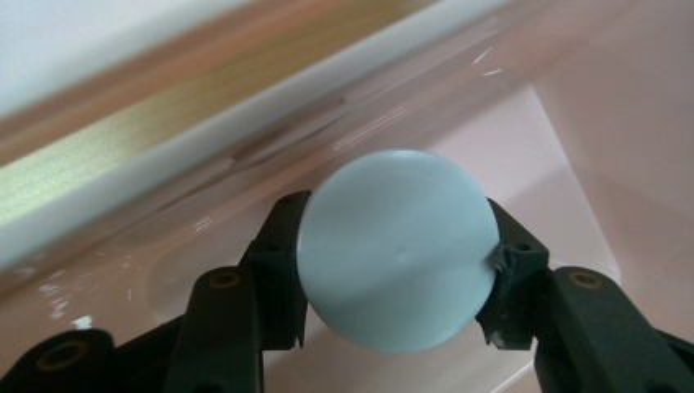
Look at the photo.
### To move the box at [565, 115] off the picture by the shortest route, should it be slid left or right?
Right

### Say the box at [565, 115] is blown rightward. Does it drift toward the edge or the middle of the image?
The edge

